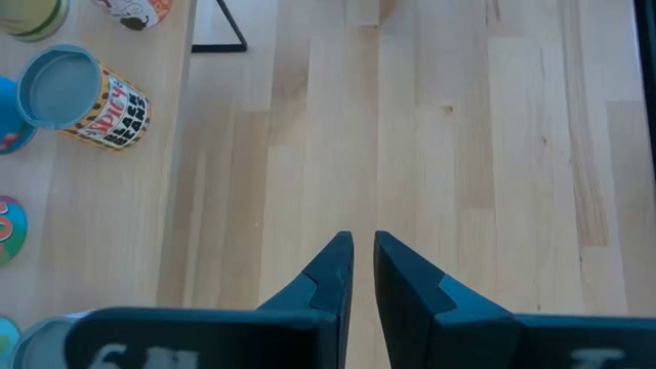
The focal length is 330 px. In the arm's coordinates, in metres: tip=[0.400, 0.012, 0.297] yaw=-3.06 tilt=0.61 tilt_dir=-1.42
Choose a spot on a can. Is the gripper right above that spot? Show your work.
Can: at (78, 100)
Where the gripper would land: (353, 267)
Error right in the picture ≈ -0.198 m
Error up in the picture ≈ 0.111 m
Picture right, in the arm's axes = (cos(yaw), sin(yaw)) = (cos(-3.06), sin(-3.06)) = (-0.997, -0.082)
Picture up, in the arm's axes = (-sin(yaw), cos(yaw)) = (0.082, -0.997)
Move = error right · picture right + error up · picture up = -0.198 · (-0.997, -0.082) + 0.111 · (0.082, -0.997) = (0.207, -0.094) m
Target = tip + move = (0.400, 0.012) + (0.207, -0.094) = (0.607, -0.082) m
Length of the move = √(0.207² + (-0.094)²) = 0.227 m
Lined up (within 0.02 m)? 0.227 ≥ 0.02, so no
